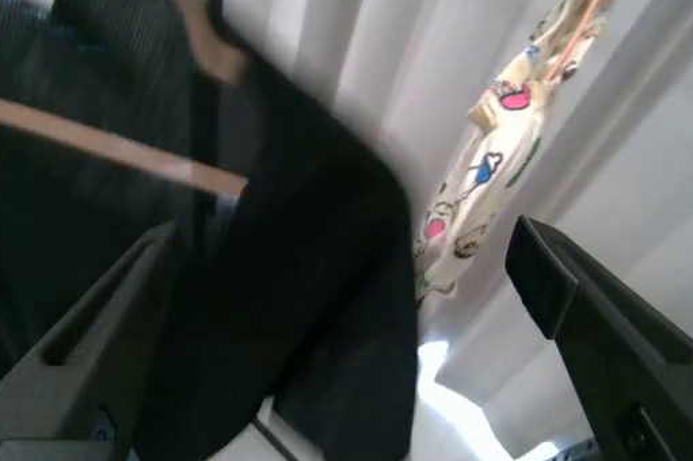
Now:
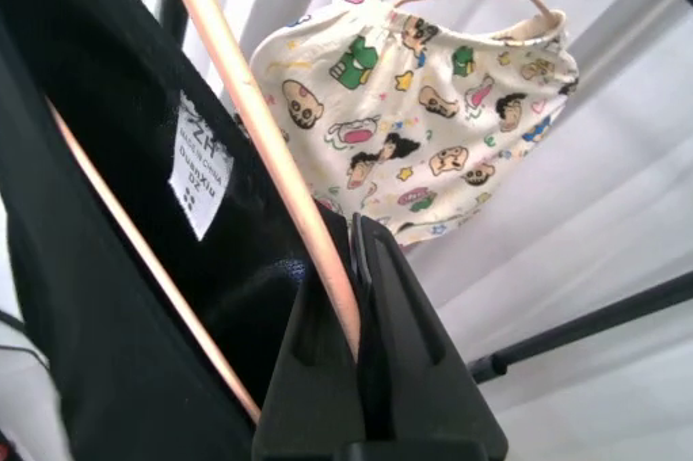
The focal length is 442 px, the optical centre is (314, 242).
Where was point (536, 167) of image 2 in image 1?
[629, 174]
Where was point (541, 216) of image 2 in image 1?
[649, 226]
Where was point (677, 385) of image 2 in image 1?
out of view
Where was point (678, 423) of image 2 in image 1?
out of view
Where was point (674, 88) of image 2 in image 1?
out of view
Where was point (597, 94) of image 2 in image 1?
[687, 78]
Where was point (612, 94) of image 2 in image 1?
out of view
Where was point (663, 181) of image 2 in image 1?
out of view
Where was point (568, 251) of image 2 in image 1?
out of view
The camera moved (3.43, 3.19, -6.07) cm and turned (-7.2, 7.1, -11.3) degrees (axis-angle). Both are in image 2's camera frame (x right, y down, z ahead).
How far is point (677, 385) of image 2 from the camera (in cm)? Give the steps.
Match in image 1: out of view, so can't triangulate
Depth by eye ≈ 86.1 cm
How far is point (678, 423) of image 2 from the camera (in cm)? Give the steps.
Match in image 1: out of view, so can't triangulate
Depth by eye ≈ 89.0 cm
